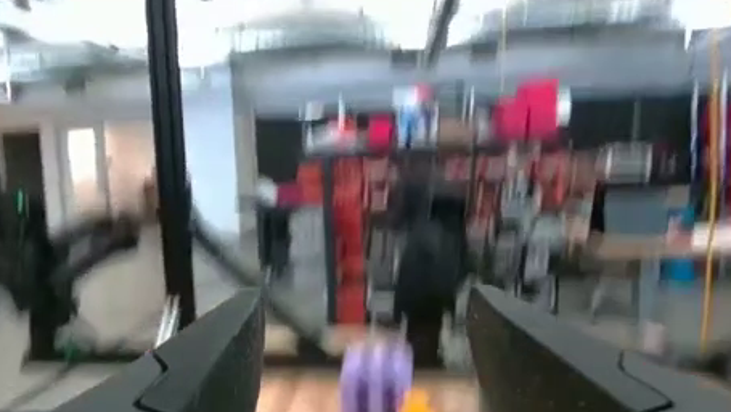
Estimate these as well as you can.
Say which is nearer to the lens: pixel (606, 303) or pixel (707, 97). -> Pixel (606, 303) is the nearer one.
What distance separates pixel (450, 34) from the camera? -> It's 4.89 metres away.
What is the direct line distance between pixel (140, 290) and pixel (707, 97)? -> About 5.03 metres apart.
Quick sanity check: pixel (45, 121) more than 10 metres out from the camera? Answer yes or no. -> no
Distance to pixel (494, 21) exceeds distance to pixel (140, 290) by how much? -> About 0.77 metres further away.
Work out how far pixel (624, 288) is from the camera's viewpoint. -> Its depth is about 4.12 metres.
